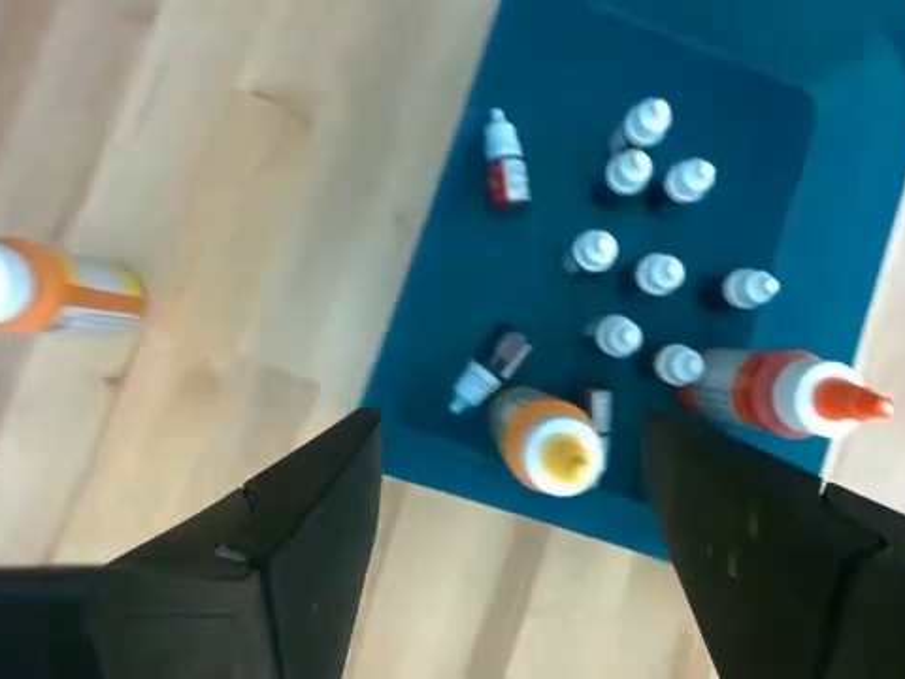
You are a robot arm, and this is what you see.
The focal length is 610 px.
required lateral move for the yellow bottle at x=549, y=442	Right
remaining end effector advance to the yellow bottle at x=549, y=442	9 cm
